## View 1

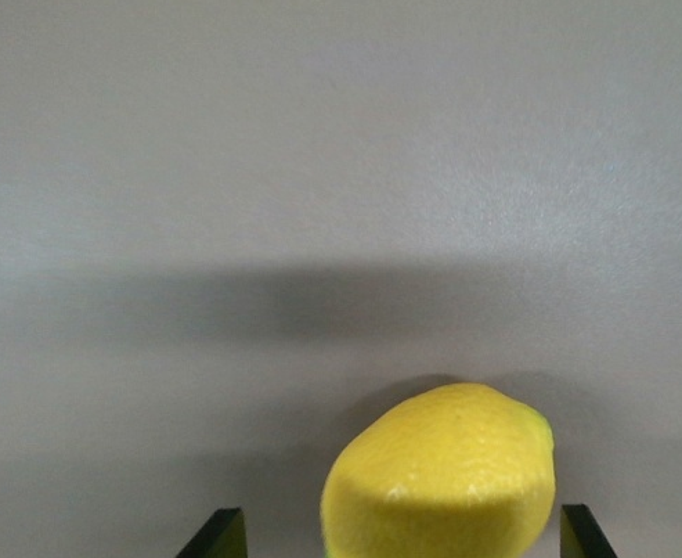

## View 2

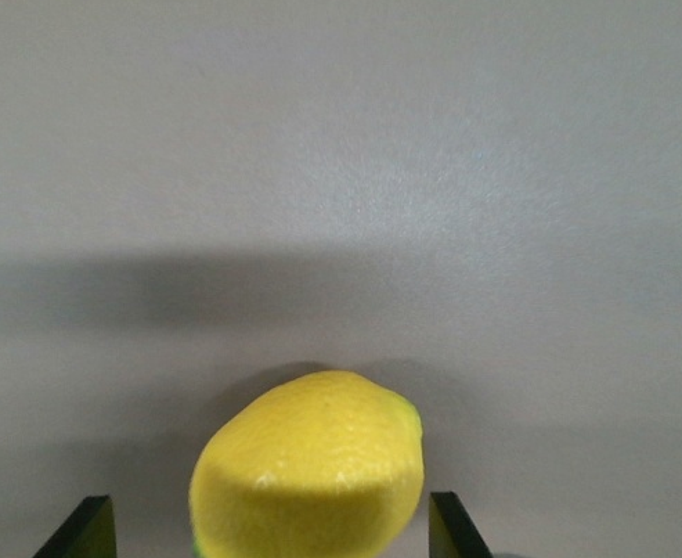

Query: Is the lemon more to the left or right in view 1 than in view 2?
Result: right
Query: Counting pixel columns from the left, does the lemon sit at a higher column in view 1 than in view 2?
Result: yes
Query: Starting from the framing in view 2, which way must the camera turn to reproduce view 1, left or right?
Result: left
